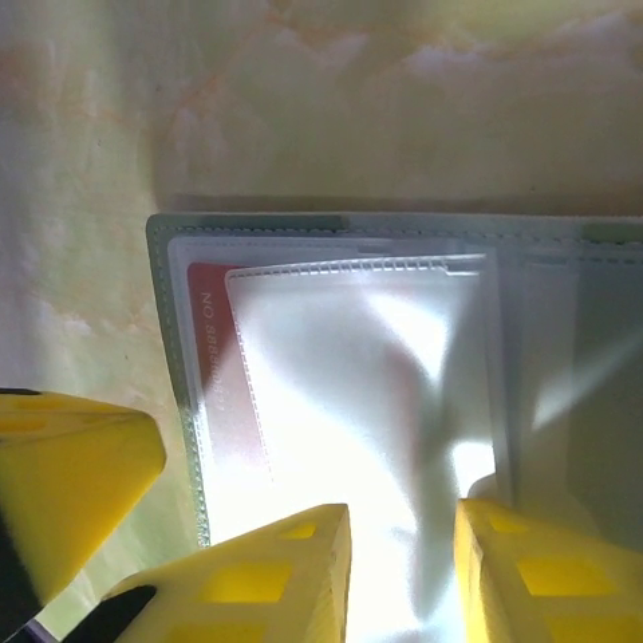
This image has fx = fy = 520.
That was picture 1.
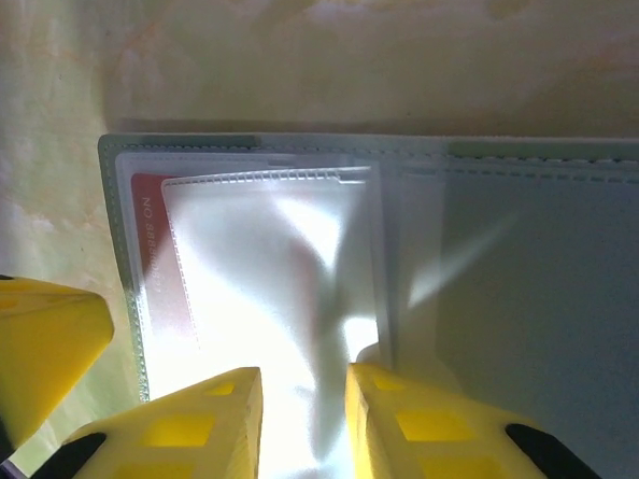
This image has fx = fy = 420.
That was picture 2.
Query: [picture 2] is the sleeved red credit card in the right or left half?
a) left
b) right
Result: a
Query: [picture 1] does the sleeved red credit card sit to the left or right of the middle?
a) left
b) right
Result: a
